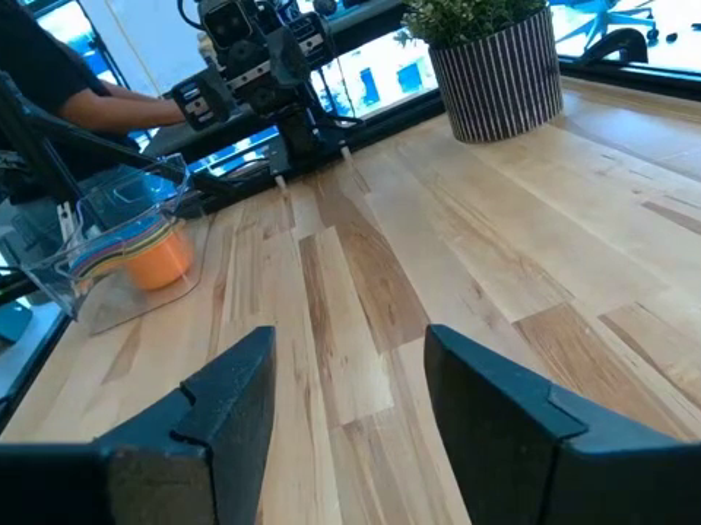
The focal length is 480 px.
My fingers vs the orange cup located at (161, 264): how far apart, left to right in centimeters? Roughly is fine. Left 18 centimeters
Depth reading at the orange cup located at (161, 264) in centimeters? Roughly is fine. About 52 centimeters
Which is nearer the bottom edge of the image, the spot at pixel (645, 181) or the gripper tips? The gripper tips
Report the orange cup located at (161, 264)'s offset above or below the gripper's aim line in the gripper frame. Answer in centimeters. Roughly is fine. Down 13 centimeters
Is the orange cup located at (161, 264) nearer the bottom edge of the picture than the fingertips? No
